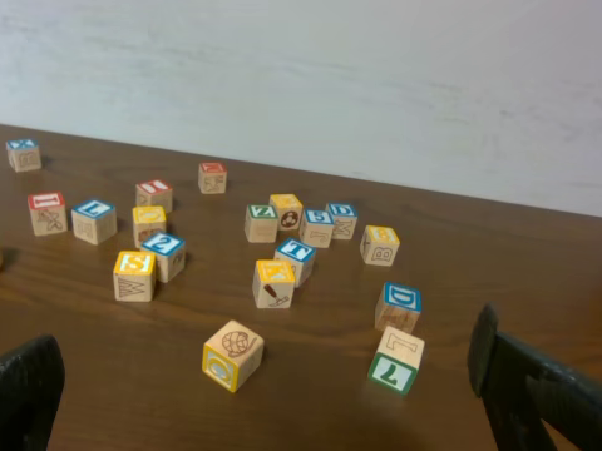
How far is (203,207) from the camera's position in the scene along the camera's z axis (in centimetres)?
47.9

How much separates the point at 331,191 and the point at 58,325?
1.269 feet

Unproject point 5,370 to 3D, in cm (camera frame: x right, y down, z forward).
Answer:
(-5.5, 2.7, 7.1)

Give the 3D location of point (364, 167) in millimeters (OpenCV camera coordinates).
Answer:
(94, -88, 626)

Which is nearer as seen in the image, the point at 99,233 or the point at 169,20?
the point at 99,233

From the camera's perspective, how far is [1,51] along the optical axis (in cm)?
53.0

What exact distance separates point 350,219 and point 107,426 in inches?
12.19

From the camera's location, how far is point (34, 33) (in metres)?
0.52

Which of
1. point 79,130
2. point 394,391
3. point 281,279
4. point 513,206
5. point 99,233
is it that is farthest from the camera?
point 513,206

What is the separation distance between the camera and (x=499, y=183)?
64.0 cm

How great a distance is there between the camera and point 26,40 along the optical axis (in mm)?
524

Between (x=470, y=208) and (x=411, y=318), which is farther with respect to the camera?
(x=470, y=208)

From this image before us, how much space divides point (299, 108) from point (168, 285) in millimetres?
336

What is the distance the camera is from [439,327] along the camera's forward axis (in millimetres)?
373

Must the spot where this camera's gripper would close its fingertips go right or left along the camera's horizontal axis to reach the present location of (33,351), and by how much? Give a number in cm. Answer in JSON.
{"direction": "left", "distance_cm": 4.7}

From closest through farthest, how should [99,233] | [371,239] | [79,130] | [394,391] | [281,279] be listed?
[394,391]
[281,279]
[99,233]
[371,239]
[79,130]

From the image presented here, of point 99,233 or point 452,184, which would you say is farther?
point 452,184

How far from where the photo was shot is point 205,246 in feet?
1.35

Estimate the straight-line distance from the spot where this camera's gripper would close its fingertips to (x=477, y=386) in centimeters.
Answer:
5.1

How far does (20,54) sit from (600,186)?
863mm

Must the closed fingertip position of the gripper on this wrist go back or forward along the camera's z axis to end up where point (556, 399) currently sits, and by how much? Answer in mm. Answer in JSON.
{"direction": "back", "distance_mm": 19}

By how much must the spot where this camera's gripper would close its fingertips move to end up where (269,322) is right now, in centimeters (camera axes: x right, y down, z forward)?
(-1.8, 4.6, 24.2)

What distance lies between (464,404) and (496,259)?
23.5 cm

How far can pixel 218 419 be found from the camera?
254 millimetres

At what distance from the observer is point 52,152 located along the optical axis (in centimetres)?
53.1

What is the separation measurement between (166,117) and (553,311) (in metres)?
0.53

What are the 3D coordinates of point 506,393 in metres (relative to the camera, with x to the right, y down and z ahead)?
(0.043, 0.035, 0.089)
